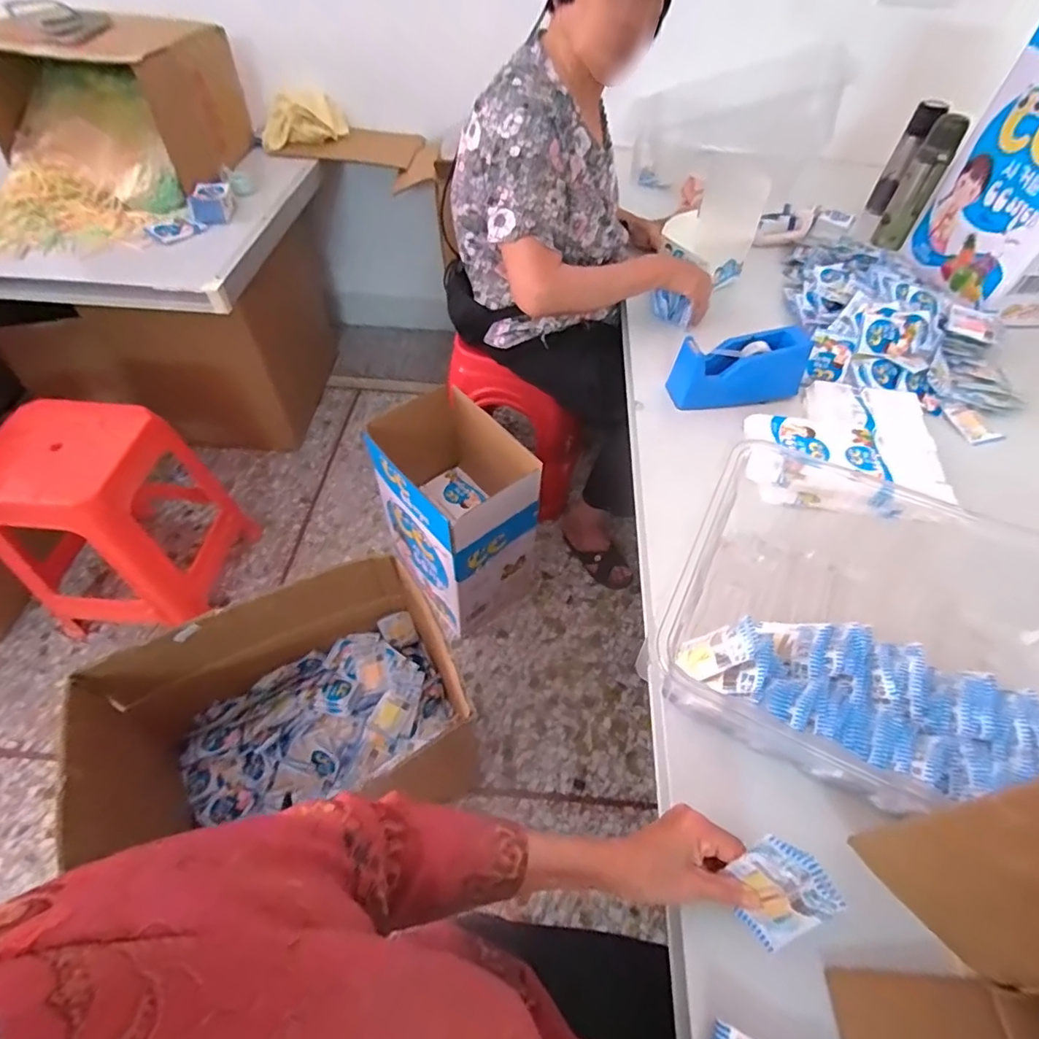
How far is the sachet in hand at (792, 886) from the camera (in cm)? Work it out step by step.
Opposite edges: (751, 847), (809, 932)
Actual size ≈ 8.0 cm
Apparent size = √((809 − 751)² + (932 − 847)²) = 103 px
Focal length ≈ 540 px
Depth = focal length × actual size / apparent size = 540 × 8.0 / 103 = 41.9 cm
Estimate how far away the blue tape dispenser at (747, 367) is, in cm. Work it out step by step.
Opposite edges: (667, 378), (807, 363)
Actual size ≈ 23.0 cm
Apparent size = √((807 − 667)² + (378 − 363)²) = 141 px
Depth = focal length × actual size / apparent size = 540 × 23.0 / 141 = 88.1 cm
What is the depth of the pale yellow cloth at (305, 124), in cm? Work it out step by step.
Opposite edges: (261, 135), (347, 122)
Actual size ≈ 23.8 cm
Apparent size = √((347 − 261)² + (135 − 122)²) = 87 px
Depth = focal length × actual size / apparent size = 540 × 23.8 / 87 = 147.7 cm
